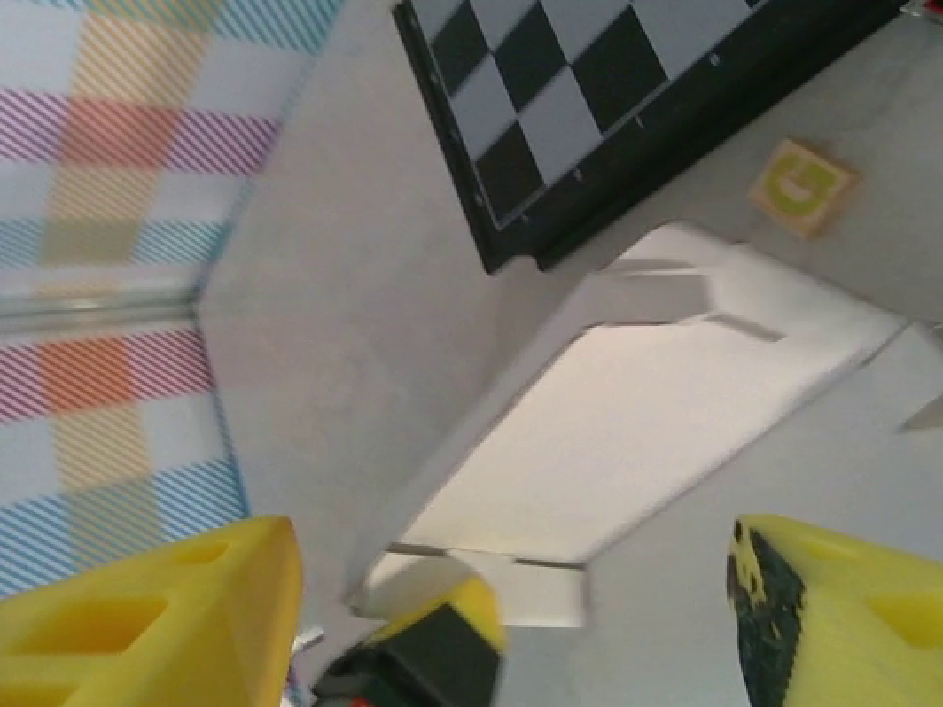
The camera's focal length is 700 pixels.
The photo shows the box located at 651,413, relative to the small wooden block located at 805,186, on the left.
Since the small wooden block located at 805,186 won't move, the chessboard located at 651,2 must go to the right in the image to meet it.
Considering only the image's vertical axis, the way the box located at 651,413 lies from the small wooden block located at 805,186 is down.
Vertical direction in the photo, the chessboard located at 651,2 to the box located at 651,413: down.
